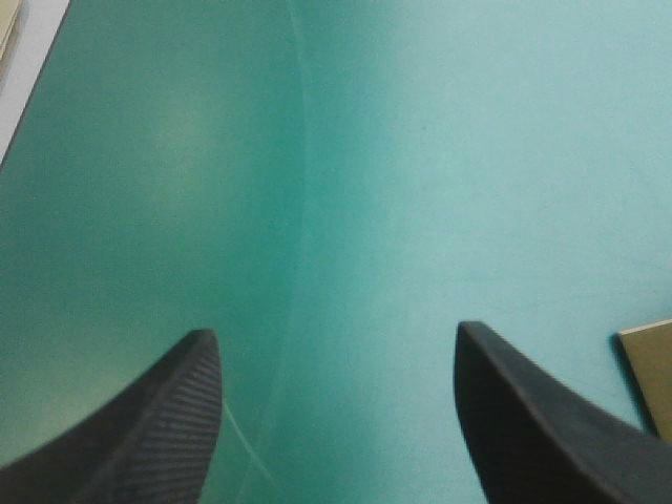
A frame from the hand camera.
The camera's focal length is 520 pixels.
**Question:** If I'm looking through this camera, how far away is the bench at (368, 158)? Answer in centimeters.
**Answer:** Around 33.1 centimeters.

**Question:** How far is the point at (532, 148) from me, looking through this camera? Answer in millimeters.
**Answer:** Roughly 334 millimeters.

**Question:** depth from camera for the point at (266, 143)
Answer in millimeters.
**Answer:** I'd say 333 millimeters.

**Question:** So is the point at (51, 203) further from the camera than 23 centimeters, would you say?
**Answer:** Yes.

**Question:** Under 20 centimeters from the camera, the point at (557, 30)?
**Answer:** No.

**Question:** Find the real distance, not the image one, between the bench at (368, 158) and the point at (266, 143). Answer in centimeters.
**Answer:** Just about 6.6 centimeters.

